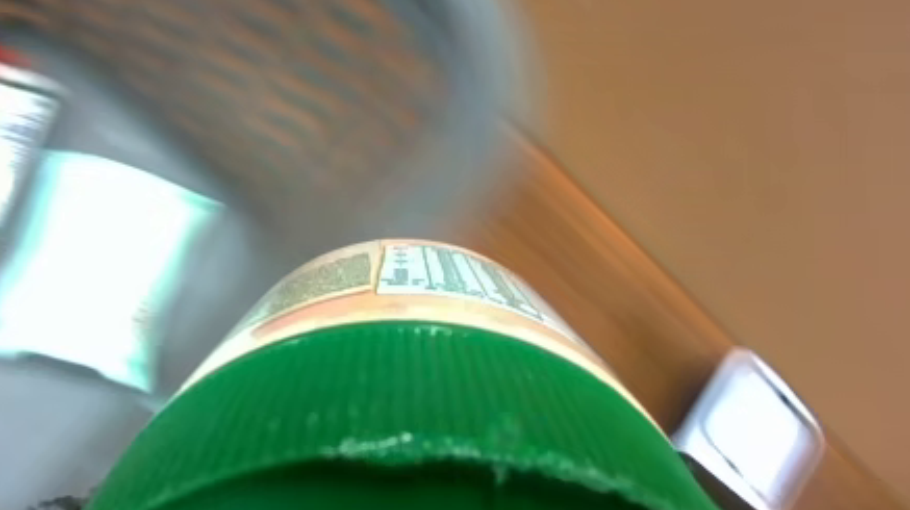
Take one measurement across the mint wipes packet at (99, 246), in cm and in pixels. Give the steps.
True span ≈ 12.2 cm
Edges: (58, 358), (129, 167)
Span in pixels = √((129 − 58)² + (358 − 167)²) = 204 px
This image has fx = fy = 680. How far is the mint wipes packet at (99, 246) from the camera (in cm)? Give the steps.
Distance = focal length × true span / span in pixels = 680 × 12.2 / 204 = 40.7 cm
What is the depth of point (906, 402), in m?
0.646
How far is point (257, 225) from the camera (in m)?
0.427
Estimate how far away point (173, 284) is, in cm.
41.8
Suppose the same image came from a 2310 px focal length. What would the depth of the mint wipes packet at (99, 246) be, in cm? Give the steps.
Distance = focal length × true span / span in pixels = 2310 × 12.2 / 204 = 138.1 cm
